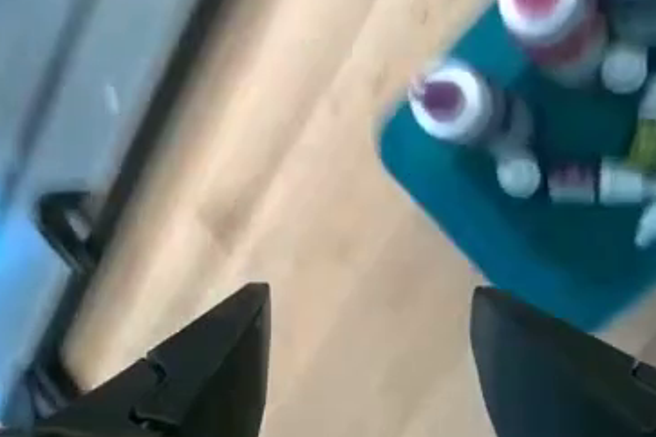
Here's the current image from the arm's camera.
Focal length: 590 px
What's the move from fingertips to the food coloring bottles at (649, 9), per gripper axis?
Right 4 inches, up 2 inches and forward 5 inches.
